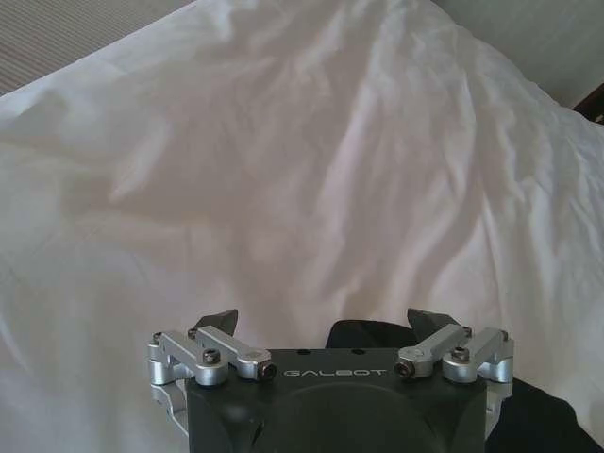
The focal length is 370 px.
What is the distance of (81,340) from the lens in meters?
0.19

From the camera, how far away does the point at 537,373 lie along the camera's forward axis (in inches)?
13.91

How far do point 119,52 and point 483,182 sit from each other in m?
0.48

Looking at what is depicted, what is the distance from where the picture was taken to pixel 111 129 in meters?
0.27

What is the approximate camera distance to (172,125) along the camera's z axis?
308mm

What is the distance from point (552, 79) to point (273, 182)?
11.337ft

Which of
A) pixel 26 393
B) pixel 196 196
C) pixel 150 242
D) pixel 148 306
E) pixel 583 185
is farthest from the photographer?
pixel 583 185

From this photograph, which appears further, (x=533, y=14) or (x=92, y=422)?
(x=533, y=14)

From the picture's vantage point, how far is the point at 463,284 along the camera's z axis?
15.00 inches

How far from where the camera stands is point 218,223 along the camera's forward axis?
287 millimetres

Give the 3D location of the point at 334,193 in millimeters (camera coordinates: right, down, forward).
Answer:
(31, -39, 382)

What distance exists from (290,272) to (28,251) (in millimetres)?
174

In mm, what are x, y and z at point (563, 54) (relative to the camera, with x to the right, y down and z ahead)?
(1965, -1343, 2792)

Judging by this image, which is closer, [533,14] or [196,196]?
[196,196]

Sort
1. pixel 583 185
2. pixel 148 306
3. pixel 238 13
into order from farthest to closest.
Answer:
pixel 583 185, pixel 238 13, pixel 148 306

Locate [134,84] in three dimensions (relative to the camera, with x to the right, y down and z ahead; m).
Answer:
(-0.142, -0.124, 0.311)

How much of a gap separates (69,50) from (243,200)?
0.48 metres

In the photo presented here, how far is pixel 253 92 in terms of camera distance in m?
0.40

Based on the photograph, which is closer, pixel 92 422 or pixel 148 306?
pixel 92 422

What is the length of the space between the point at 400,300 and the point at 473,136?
0.40 m

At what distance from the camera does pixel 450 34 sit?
98.7cm

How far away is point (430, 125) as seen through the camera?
1.850 feet

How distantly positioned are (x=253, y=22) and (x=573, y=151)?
0.87 metres
